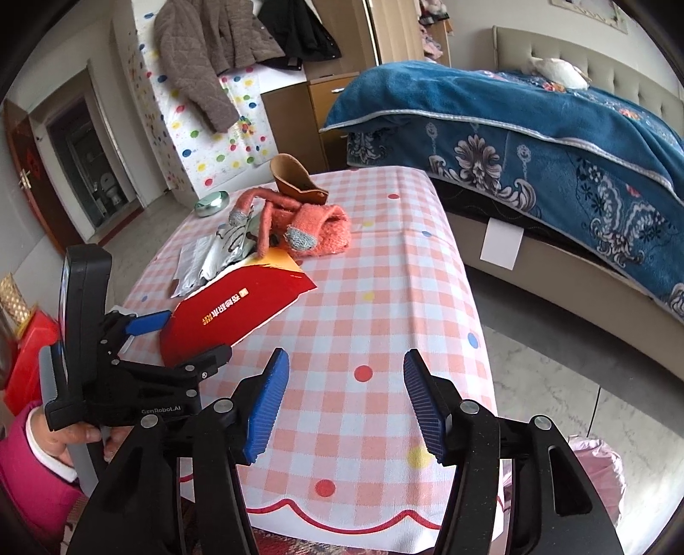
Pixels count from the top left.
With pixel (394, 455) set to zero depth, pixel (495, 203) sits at 30.1 cm.
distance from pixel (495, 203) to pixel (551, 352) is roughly 42.9 cm
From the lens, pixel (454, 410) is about 7.4 cm away.
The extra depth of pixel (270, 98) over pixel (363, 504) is 109.3 cm.
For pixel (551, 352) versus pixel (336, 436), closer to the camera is pixel (336, 436).
